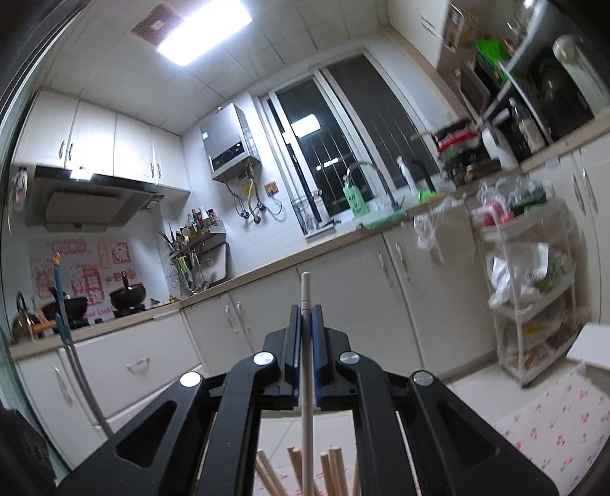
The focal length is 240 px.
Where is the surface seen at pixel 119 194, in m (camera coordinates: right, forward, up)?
(-1.176, 1.091, 0.380)

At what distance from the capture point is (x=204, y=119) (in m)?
1.77

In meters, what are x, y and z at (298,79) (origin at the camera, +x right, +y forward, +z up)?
(-0.071, 1.633, 1.537)

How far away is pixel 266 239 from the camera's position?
64.11 inches

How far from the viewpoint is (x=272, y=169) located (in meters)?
1.60

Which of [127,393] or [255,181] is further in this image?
[255,181]

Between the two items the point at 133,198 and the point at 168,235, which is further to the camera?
the point at 168,235

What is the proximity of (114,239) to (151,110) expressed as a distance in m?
1.08

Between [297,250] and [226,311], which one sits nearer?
[226,311]

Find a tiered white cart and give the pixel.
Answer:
(534, 290)

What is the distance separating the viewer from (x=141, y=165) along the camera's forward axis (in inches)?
52.47

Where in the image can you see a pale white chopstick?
(306, 366)

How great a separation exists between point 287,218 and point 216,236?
55.3cm

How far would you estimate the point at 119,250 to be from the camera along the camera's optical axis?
1.37 m

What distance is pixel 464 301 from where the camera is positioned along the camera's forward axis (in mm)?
767

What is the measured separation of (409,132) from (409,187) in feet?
1.48

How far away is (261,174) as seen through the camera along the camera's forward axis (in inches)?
63.84

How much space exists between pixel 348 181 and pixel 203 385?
1541 mm

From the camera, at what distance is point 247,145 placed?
4.818 ft
